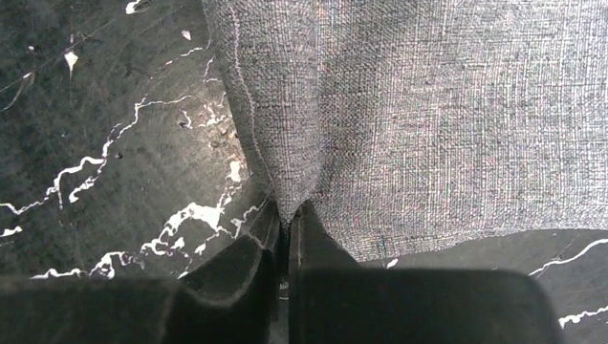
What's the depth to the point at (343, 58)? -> It's roughly 14.2 centimetres from the lens.
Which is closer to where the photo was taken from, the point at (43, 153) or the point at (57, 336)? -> Going with the point at (57, 336).
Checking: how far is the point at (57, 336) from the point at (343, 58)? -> Somewhere around 12.6 centimetres.
